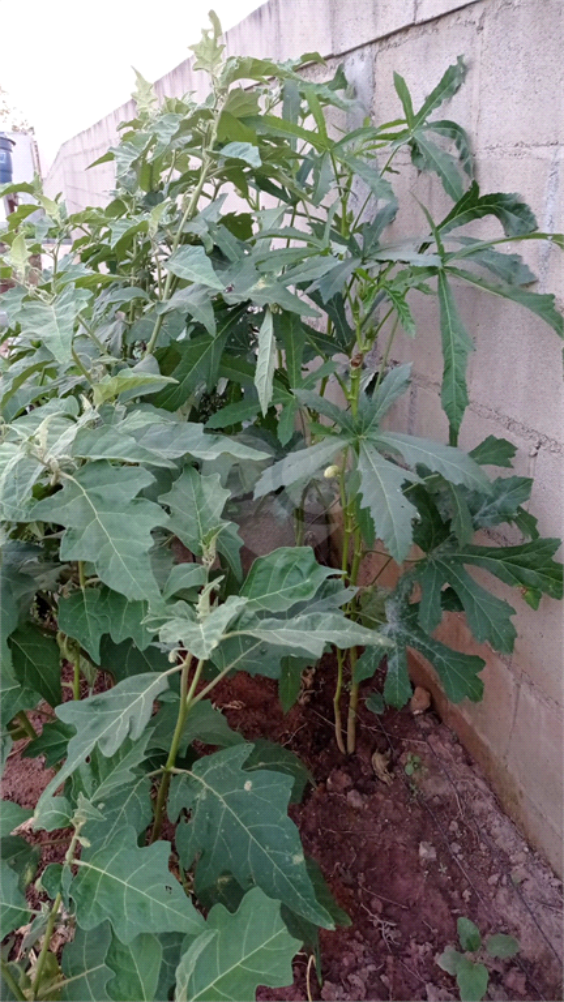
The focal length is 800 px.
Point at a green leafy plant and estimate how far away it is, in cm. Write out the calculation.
Pixel: (470, 964)
Opposite edges: (460, 996), (496, 933)
Apparent span = √((496 − 460)² + (996 − 933)²) = 73 px
Physical span ≈ 10.5 cm
Depth = focal length × physical span ÷ apparent span = 800 × 10.5 ÷ 73 = 115.1 cm
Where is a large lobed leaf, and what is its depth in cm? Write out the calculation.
Pixel: (243, 830)
Opposite edges: (192, 769), (325, 928)
Apparent span = √((325 − 192)² + (928 − 769)²) = 207 px
Physical span ≈ 24.4 cm
Depth = focal length × physical span ÷ apparent span = 800 × 24.4 ÷ 207 = 94.3 cm
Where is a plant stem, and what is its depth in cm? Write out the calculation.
Pixel: (175, 741)
Opposite edges: (150, 844), (191, 655)
Apparent span = √((191 − 150)² + (844 − 655)²) = 193 px
Physical span ≈ 22.8 cm
Depth = focal length × physical span ÷ apparent span = 800 × 22.8 ÷ 193 = 94.5 cm
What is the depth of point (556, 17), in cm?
103.6
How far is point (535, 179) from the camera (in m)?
1.11
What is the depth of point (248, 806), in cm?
94.8
